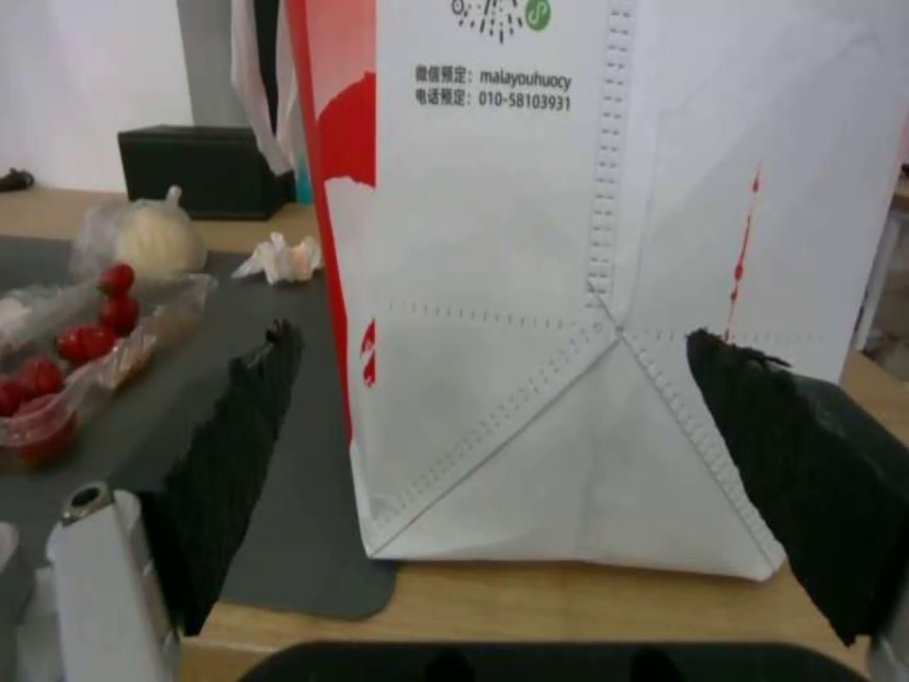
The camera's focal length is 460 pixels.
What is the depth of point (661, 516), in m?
0.203
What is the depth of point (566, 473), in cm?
19.9
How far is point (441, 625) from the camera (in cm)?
20.4
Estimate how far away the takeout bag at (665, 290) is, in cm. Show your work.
Physical size: about 21.2 cm
Edges: (339, 290), (864, 290)
Apparent size = 864 - 339 = 525 px
Depth = focal length * physical size / apparent size = 460 * 21.2 / 525 = 18.6 cm
